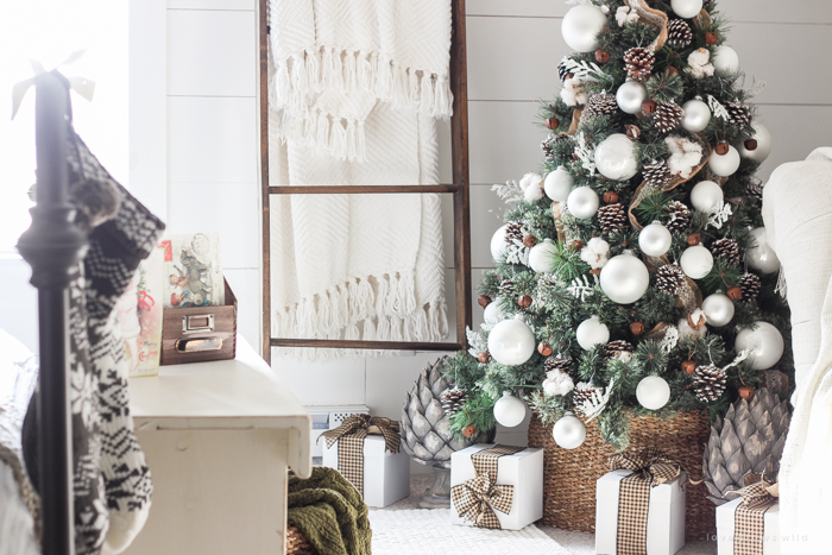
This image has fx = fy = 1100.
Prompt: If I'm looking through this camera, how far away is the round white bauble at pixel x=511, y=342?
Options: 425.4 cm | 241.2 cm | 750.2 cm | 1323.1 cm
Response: 241.2 cm

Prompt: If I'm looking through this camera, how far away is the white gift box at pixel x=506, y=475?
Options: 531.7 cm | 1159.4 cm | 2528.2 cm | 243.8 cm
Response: 243.8 cm

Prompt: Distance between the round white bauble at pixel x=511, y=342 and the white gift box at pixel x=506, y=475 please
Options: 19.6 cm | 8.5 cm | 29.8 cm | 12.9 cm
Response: 29.8 cm

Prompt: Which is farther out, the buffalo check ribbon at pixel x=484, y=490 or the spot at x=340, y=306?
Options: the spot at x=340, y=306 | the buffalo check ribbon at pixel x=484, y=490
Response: the spot at x=340, y=306

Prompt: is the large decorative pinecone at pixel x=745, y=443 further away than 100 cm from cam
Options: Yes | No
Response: Yes

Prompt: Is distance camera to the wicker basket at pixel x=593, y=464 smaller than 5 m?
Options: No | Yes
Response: Yes

